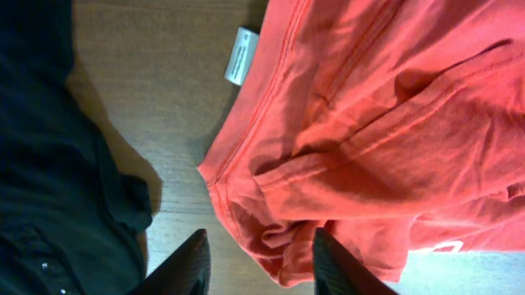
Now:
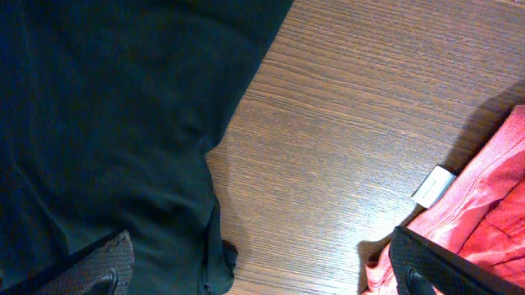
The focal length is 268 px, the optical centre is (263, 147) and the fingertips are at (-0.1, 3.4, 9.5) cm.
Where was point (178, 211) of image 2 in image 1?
[59, 152]
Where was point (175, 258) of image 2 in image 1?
[73, 201]
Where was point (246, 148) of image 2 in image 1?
[107, 67]
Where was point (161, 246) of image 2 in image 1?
[56, 192]
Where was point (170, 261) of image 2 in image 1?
[69, 205]
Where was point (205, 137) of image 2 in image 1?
[39, 63]
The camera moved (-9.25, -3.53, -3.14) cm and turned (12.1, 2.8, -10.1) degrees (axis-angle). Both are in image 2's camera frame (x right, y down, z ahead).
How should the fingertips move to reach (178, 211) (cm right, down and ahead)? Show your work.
Match in image 1: (59, 152)
Lens distortion: small
Without the rotation = (59, 152) rotated by (-12.1, -2.8, 10.1) degrees = (32, 171)
Parallax in x = 32 − 178 = -146 px
Pixels from centre = 32 − 263 = -231 px
Depth = (focal length × move right − pixels from centre × move ahead) ÷ parallax = (268 × (-9.25) − (-231) × (-3.14)) ÷ (-146) = (-2479 − 725.34) ÷ (-146) = -3204.34 ÷ (-146) = 21.9 cm
Right of the camera = (x − centre x) × depth ÷ focal length = (178 − 263) × 21.9 ÷ 268 = -6.9 cm
Down from the camera = (y − centre y) × depth ÷ focal length = (211 − 147) × 21.9 ÷ 268 = 5.2 cm
Offset = (right, down, depth) − fingertips = (-6.9, 5.2, 21.9) − (-0.1, 3.4, 9.5) = (-6.8, 1.8, 12.4) cm
Would the fingertips close on that exact spot? no
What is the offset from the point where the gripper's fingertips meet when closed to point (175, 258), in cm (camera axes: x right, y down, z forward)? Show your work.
Match in image 1: (73, 201)
Lens distortion: small
Without the rotation = (73, 201) rotated by (-12.1, -2.8, 10.1) degrees = (29, 227)
Parallax in x = 29 − 175 = -146 px
Pixels from centre = 29 − 263 = -234 px
Depth = (focal length × move right − pixels from centre × move ahead) ÷ parallax = (268 × (-9.25) − (-234) × (-3.14)) ÷ (-146) = (-2479 − 734.76) ÷ (-146) = -3213.76 ÷ (-146) = 22.0 cm
Right of the camera ≈ -7.4 cm
Down from the camera ≈ 9.2 cm
Offset = (right, down, depth) − fingertips = (-7.4, 9.2, 22.0) − (-0.1, 3.4, 9.5) = (-7.3, 5.8, 12.5) cm
Would the fingertips close on that exact spot? no
